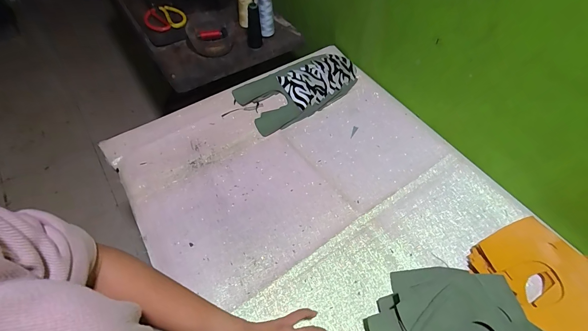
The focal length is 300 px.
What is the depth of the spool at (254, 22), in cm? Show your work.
Edges: (253, 1), (255, 48)
Physical span ≈ 12.3 cm
Span in the image = √((255 - 253)² + (48 - 1)²) = 47 px
Depth = focal length · physical span / span in the image = 300 · 12.3 / 47 = 78.5 cm
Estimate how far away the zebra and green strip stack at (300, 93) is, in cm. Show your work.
Edges: (241, 105), (344, 57)
Physical span ≈ 27.4 cm
Span in the image = √((344 - 241)² + (105 - 57)²) = 114 px
Depth = focal length · physical span / span in the image = 300 · 27.4 / 114 = 72.1 cm
